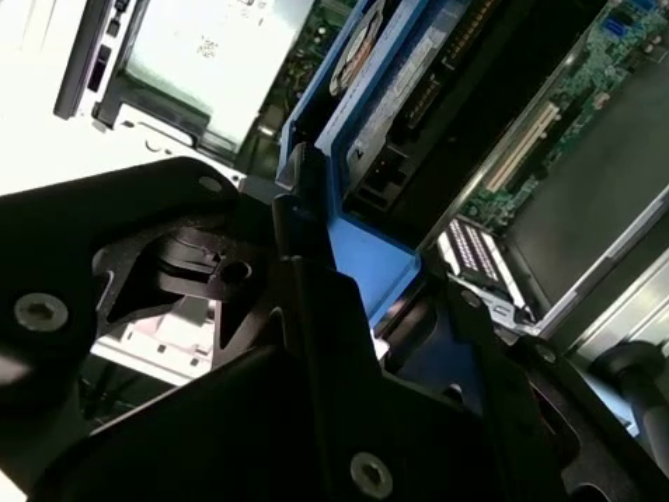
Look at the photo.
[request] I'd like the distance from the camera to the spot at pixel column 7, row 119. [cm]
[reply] 47.2 centimeters
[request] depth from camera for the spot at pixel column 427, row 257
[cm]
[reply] 14.1 centimeters
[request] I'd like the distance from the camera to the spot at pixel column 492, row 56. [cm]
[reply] 12.3 centimeters
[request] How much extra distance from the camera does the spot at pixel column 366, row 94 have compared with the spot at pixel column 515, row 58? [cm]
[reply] 3.1 centimeters
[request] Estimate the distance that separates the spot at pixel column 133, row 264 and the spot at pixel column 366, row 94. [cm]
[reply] 8.2 centimeters
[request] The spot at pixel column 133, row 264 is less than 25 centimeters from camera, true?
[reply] Yes
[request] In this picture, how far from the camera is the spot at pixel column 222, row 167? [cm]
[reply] 31.2 centimeters
